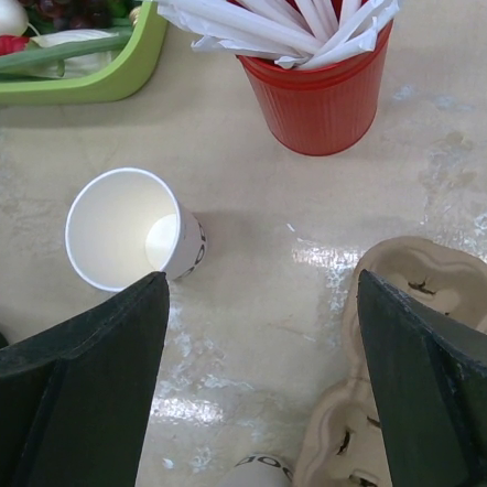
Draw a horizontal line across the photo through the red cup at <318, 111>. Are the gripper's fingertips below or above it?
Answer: Below
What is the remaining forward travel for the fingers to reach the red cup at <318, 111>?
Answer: ~17.9 cm
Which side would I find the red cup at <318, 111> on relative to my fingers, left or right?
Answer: Right
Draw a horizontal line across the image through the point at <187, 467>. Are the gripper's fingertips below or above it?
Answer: Above
